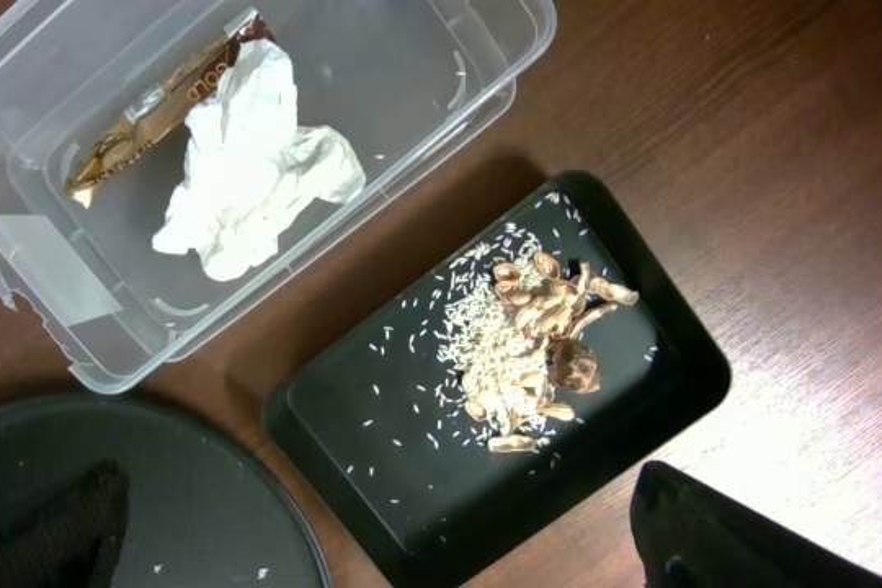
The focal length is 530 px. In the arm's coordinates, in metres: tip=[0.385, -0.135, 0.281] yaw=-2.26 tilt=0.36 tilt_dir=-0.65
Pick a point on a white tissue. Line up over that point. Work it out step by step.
White tissue: pixel (267, 164)
Where the gripper would land: (383, 313)
Offset right in the image ≈ -0.074 m
Offset up in the image ≈ 0.097 m
Image right, in the arm's axes = (cos(yaw), sin(yaw)) = (cos(-2.26), sin(-2.26)) = (-0.636, -0.772)
Image up, in the arm's axes = (-sin(yaw), cos(yaw)) = (0.772, -0.636)
Move = offset right × image right + offset up × image up = -0.074 × (-0.636, -0.772) + 0.097 × (0.772, -0.636) = (0.122, -0.005) m
Goal = tip + move = (0.385, -0.135) + (0.122, -0.005) = (0.507, -0.140) m
Distance to move = √(0.122² + (-0.005)²) = 0.122 m
Lined up before moving (within 0.02 m)? 0.122 ≥ 0.02, so no
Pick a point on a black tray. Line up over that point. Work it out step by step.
Black tray: pixel (481, 498)
Where the gripper would land: (383, 313)
Offset right in the image ≈ 0.073 m
Offset up in the image ≈ -0.138 m
Image right, in the arm's axes = (cos(yaw), sin(yaw)) = (cos(-2.26), sin(-2.26)) = (-0.636, -0.772)
Image up, in the arm's axes = (-sin(yaw), cos(yaw)) = (0.772, -0.636)
Move = offset right × image right + offset up × image up = 0.073 × (-0.636, -0.772) + (-0.138) × (0.772, -0.636) = (-0.153, 0.031) m
Goal = tip + move = (0.385, -0.135) + (-0.153, 0.031) = (0.232, -0.104) m
Distance to move = √((-0.153)² + 0.031²) = 0.156 m
Lined up before moving (within 0.02 m)? 0.156 ≥ 0.02, so no
